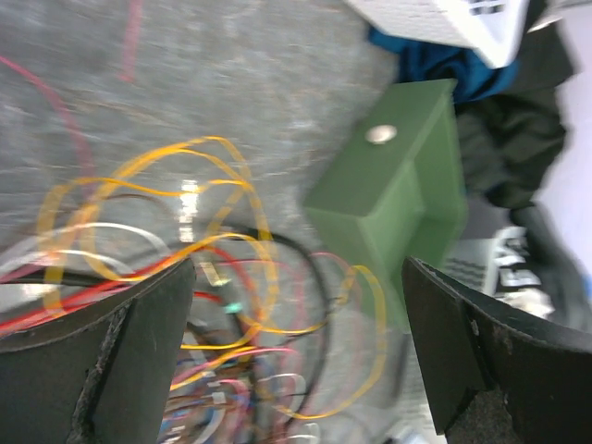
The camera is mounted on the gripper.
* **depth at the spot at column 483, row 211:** 0.569 metres.
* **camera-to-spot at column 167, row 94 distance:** 0.201 metres.
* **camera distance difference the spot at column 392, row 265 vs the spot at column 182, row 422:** 0.222 metres.
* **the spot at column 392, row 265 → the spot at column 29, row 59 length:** 0.403 metres.
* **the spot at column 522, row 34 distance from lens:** 0.431 metres.
